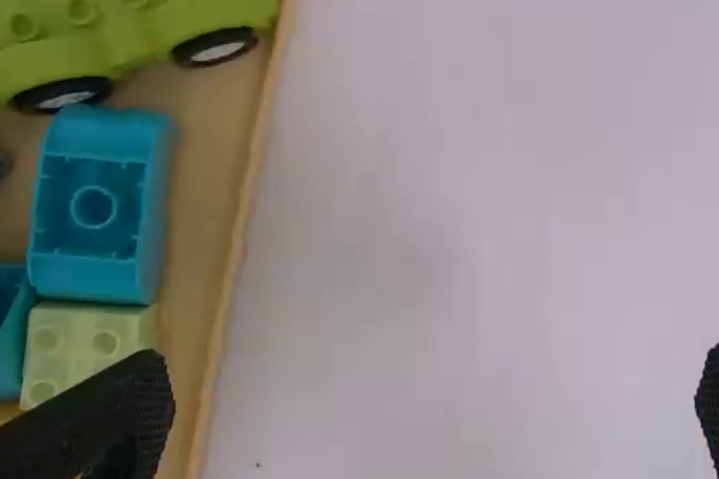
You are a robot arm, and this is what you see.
What's the remaining forward stroke to the teal block at (x=94, y=204) in inches?
=> 2.9 inches
The teal block at (x=94, y=204) left of the gripper? Answer yes or no.
=> yes
